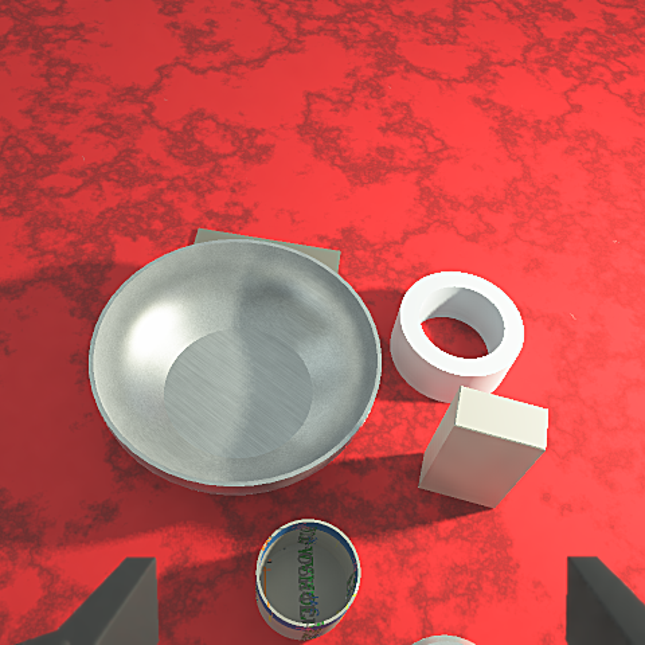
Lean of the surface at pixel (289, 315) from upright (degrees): 53
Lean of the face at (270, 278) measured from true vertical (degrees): 32
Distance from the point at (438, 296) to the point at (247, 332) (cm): 17.5
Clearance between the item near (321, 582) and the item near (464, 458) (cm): 8.7
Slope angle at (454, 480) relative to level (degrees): 90
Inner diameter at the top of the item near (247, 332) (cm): 21.5
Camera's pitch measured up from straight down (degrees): 35
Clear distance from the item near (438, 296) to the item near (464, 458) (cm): 5.2
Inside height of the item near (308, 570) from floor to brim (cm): 4.7
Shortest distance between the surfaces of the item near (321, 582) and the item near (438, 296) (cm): 16.1
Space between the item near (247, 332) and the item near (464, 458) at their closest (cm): 5.4
